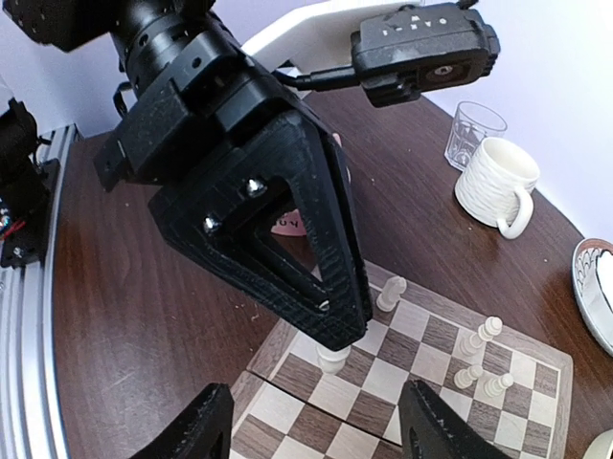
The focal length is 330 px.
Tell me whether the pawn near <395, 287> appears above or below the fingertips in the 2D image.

The pawn near <395, 287> appears above the fingertips in the 2D image.

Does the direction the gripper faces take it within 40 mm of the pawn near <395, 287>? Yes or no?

No.

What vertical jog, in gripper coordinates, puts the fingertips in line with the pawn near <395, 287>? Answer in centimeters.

The up/down offset of the pawn near <395, 287> from the tool axis, in gripper coordinates, is 5.6 cm down.

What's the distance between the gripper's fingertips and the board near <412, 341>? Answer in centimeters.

It's 18.4 cm.

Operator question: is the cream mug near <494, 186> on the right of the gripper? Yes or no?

Yes.

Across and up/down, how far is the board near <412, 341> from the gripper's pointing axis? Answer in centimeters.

It's 8.2 cm right and 10.2 cm down in the gripper's frame.

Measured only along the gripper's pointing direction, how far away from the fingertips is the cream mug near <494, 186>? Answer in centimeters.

Around 28.0 cm forward.

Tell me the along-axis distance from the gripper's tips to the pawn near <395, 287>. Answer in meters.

Roughly 0.145 m.

